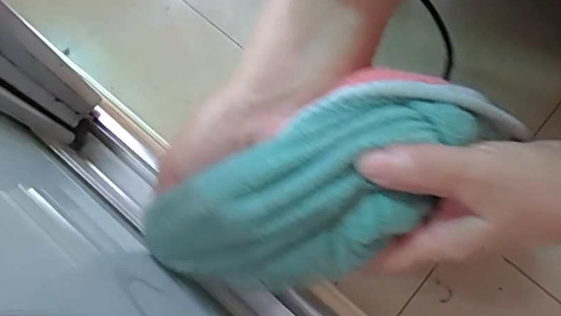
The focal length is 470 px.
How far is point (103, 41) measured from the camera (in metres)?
0.54

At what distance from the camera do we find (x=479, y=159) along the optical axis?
0.690ft

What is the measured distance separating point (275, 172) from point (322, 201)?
0.089ft

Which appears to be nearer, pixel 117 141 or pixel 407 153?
pixel 407 153

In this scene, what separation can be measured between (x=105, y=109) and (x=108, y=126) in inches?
0.62

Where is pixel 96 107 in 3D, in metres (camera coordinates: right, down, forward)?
(-0.155, -0.043, 0.394)

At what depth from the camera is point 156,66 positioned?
0.53m

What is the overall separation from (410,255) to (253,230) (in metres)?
0.08

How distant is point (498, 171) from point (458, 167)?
0.73 inches

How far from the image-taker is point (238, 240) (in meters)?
0.24

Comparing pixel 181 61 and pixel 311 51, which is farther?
pixel 181 61

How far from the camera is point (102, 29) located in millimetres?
549

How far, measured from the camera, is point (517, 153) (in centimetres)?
21.5

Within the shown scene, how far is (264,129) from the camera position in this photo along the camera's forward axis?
0.25 metres

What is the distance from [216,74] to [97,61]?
0.445 ft

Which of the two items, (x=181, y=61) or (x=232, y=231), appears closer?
(x=232, y=231)

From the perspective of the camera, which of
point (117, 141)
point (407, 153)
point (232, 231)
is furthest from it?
point (117, 141)

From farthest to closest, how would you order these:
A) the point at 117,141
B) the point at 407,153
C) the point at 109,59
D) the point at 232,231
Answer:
the point at 109,59
the point at 117,141
the point at 232,231
the point at 407,153

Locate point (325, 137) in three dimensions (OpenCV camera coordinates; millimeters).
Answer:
(22, -10, 226)

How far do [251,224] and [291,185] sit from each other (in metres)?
0.03

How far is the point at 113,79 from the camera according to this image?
0.53 m

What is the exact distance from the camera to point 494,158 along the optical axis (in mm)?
212

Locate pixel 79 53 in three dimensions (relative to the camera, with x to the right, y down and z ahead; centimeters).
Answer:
(-22.8, -11.8, 53.0)
